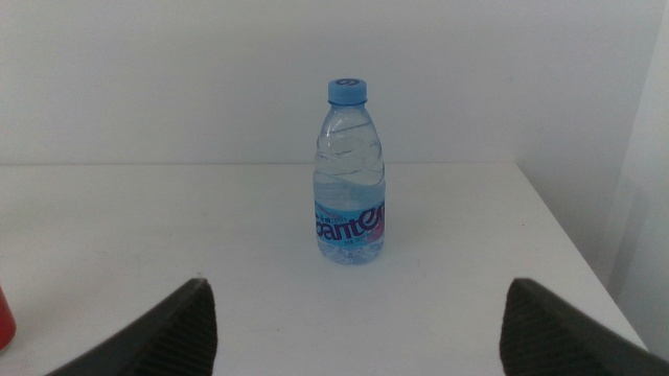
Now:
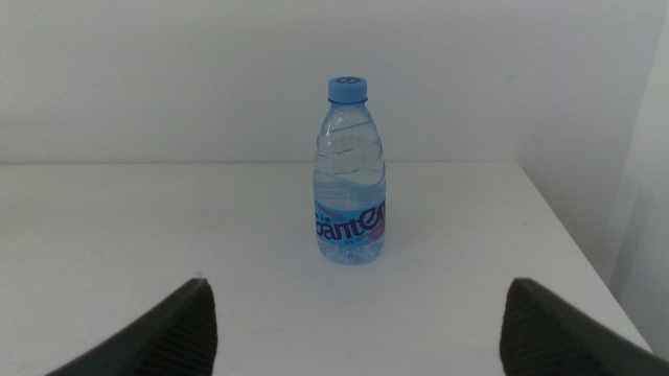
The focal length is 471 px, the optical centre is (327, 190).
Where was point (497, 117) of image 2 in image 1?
[495, 118]
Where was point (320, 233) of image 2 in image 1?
[320, 233]
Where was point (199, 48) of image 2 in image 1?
[199, 50]
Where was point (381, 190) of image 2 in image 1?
[380, 191]
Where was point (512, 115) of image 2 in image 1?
[511, 116]
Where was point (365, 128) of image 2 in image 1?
[364, 130]
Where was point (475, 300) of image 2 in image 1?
[474, 300]
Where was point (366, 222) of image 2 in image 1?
[365, 223]
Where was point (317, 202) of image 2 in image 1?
[317, 202]
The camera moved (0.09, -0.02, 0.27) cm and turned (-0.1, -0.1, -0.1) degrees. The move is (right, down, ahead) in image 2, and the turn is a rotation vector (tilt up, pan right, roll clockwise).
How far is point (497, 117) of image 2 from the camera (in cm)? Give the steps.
In image 1: (495, 118)
Lens distortion: small
Corrected for the turn = (495, 118) rotated by (0.1, 0.1, 0.1) degrees = (496, 117)
Parallax in x = 496 - 497 = -1 px, too small to triangulate
Estimated depth ~ 61.4 cm
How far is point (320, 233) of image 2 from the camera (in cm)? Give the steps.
In image 1: (320, 233)
Lens distortion: small
Corrected for the turn = (320, 233) rotated by (0.1, 0.1, 0.1) degrees = (321, 232)
Parallax in x = 321 - 320 = 1 px, too small to triangulate
Estimated depth ~ 43.1 cm
